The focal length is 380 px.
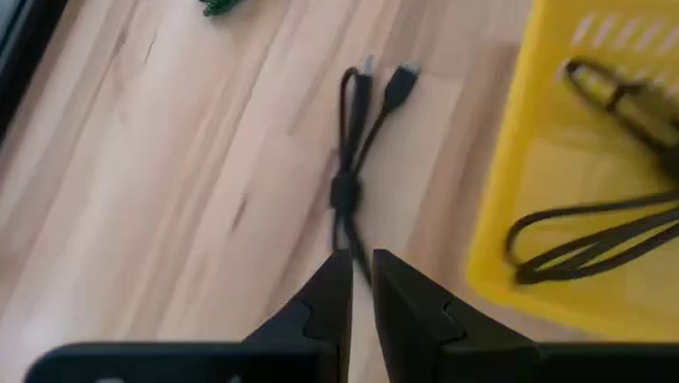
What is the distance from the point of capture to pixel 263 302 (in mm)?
197

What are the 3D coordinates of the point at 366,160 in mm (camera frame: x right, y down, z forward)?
(14, -16, 198)

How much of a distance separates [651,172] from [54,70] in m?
0.363

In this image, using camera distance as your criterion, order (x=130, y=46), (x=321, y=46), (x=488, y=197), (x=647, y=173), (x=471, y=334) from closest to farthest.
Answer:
(x=471, y=334), (x=488, y=197), (x=647, y=173), (x=321, y=46), (x=130, y=46)

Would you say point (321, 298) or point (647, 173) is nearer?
point (321, 298)

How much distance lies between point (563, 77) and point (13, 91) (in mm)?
348

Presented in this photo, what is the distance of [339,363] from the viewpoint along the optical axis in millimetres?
61

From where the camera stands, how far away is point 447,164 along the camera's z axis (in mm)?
188

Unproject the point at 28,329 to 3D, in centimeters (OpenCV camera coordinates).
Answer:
(-19.6, 8.7, 23.0)

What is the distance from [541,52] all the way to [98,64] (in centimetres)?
27.1

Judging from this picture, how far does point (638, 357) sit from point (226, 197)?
0.202m

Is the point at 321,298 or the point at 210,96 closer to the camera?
the point at 321,298

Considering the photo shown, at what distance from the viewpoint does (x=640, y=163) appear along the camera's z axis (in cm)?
16.5

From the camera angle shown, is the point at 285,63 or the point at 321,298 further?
the point at 285,63

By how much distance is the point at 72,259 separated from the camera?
23.2 cm

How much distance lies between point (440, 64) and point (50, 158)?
10.23 inches

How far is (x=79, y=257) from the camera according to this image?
0.231 meters

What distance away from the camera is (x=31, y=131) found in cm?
26.3

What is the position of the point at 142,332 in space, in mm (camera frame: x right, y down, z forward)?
(-112, 80, 210)

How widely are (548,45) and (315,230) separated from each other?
5.10 inches

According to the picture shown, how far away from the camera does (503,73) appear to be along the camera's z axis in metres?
0.191

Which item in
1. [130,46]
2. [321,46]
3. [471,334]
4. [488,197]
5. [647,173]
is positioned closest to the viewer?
[471,334]

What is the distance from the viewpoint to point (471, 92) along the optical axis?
0.632 feet
